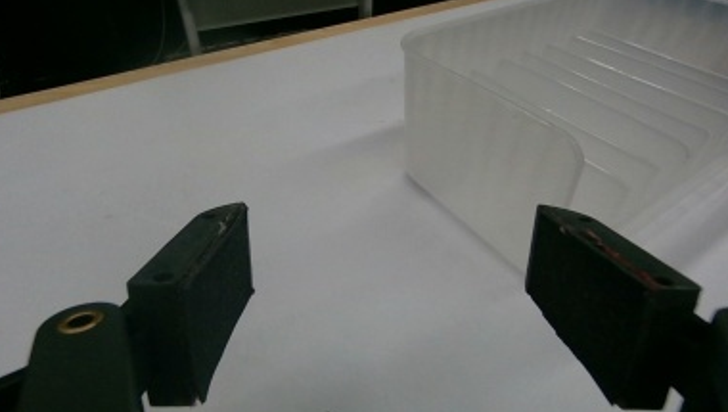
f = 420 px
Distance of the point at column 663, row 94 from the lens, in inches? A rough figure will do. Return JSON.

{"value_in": 11}

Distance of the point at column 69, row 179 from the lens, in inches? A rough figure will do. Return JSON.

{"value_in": 11}

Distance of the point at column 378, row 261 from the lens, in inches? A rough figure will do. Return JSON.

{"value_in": 9}

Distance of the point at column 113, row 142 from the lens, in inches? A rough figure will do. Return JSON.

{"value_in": 12}

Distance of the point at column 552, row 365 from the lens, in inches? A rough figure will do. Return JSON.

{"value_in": 8}

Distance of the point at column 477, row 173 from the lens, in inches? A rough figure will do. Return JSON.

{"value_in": 9}

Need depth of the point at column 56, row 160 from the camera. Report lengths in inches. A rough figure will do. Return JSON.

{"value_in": 12}

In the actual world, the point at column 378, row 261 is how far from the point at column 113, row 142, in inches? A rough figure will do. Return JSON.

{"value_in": 9}

